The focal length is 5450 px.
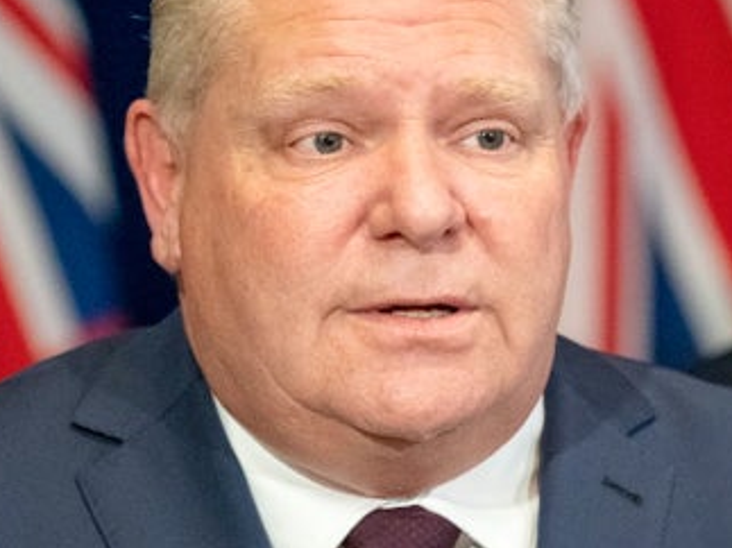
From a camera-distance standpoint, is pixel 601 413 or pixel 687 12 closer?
pixel 601 413

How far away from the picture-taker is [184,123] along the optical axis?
431 centimetres

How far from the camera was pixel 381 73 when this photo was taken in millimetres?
4011

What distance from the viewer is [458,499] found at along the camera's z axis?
4.31m

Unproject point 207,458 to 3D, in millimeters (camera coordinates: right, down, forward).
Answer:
(-124, 144, 4263)

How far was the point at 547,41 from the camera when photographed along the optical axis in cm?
426

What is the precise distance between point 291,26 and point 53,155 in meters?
2.74

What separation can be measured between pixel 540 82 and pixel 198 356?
408mm

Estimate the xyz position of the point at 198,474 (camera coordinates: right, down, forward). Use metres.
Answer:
(-0.13, 0.16, 4.25)

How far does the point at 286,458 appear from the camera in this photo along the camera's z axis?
169 inches

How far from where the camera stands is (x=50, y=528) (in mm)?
4137

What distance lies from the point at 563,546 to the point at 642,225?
3.22m

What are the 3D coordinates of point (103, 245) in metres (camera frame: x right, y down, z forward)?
(-0.33, -0.04, 6.91)

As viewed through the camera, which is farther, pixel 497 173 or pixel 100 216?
pixel 100 216

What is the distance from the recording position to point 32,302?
683 centimetres

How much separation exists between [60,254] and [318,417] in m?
2.71

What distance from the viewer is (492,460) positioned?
4356 mm

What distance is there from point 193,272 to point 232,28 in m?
0.26

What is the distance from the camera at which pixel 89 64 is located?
690cm

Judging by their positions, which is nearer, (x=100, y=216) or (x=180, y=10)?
(x=180, y=10)

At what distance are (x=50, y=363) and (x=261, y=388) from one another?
330mm
